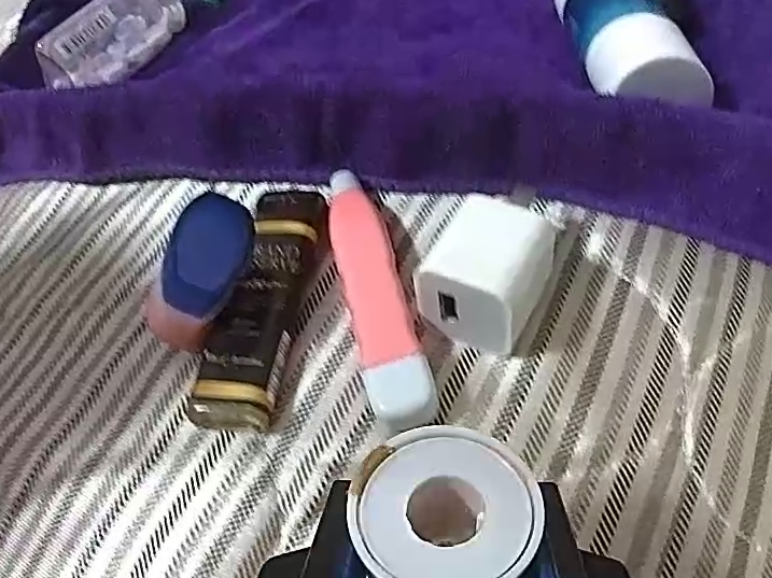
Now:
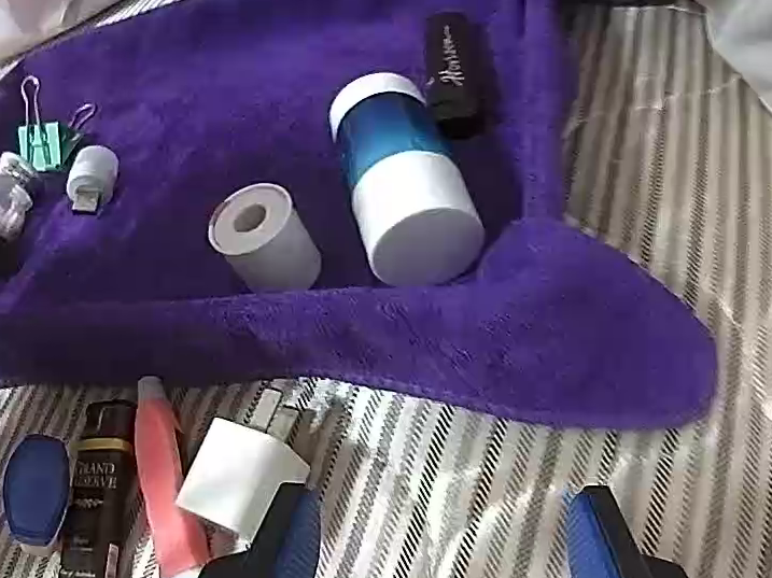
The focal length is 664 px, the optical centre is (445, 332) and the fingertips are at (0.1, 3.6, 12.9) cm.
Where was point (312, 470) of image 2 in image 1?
[551, 278]
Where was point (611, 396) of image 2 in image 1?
out of view
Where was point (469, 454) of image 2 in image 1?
[718, 284]
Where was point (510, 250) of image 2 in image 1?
out of view
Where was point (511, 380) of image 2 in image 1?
[769, 217]
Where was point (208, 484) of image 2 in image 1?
[464, 251]
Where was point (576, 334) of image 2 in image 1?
out of view
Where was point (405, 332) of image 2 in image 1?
[688, 143]
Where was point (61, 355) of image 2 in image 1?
[244, 129]
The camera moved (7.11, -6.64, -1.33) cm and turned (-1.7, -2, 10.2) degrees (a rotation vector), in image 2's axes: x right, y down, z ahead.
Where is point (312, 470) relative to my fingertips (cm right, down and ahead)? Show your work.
Same point in image 1: (551, 278)
Lens distortion: small
Corrected for the turn = (551, 278) rotated by (1.7, 2, -10.2) degrees = (562, 238)
Disparity in x = 562 − 312 = 250 px
Pixels from centre = 562 − 445 = 117 px
Depth = (focal length × move right − pixels from centre × move ahead) ÷ disparity = (664 × 7.11 − 117 × (-1.33)) ÷ 250 = (4721.04 − (-155.61)) ÷ 250 = 4876.65 ÷ 250 = 19.5 cm
Right of the camera ≈ -4.0 cm
Down from the camera ≈ 4.2 cm
From the fingertips = (right, down, depth) − fingertips = (-4.0, 4.2, 19.5) − (0.1, 3.6, 12.9) = (-4.1, 0.6, 6.6) cm
Is that point where the fingertips would close? no
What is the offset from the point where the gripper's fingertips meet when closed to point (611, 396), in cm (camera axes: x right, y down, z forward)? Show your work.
Same point in image 1: out of view, so can't triangulate
Estimated depth ≈ 17.3 cm
Right of the camera = (x − centre x) × depth ÷ focal length = (611 − 445) × 17.3 ÷ 664 = 4.3 cm
Down from the camera = (y − centre y) × depth ÷ focal length = (396 − 332) × 17.3 ÷ 664 = 1.7 cm
From the fingertips = (right, down, depth) − fingertips = (4.3, 1.7, 17.3) − (0.1, 3.6, 12.9) = (4.2, -1.9, 4.4) cm
Is that point where the fingertips would close? no
